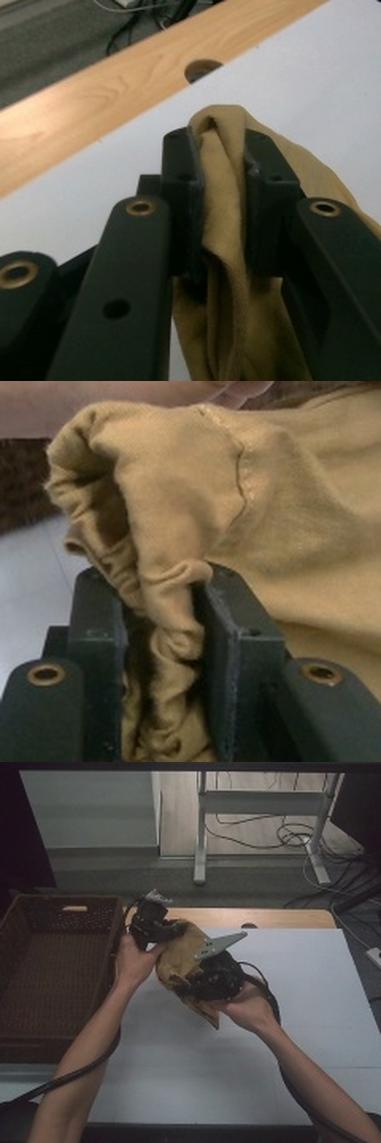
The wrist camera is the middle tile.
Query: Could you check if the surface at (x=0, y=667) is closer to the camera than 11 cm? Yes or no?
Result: no
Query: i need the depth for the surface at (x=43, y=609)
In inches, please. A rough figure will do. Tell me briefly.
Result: The distance from the camera to the surface at (x=43, y=609) is 10 in.
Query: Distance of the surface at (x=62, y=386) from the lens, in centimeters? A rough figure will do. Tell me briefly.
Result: Relative to the camera, the surface at (x=62, y=386) sits at a depth of 13 cm.
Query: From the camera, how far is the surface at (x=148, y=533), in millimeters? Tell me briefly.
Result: The surface at (x=148, y=533) is at a depth of 81 mm.
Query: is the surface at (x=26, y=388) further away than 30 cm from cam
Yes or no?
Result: no
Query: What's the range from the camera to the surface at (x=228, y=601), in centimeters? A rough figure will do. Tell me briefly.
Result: The distance from the camera to the surface at (x=228, y=601) is 9 cm.
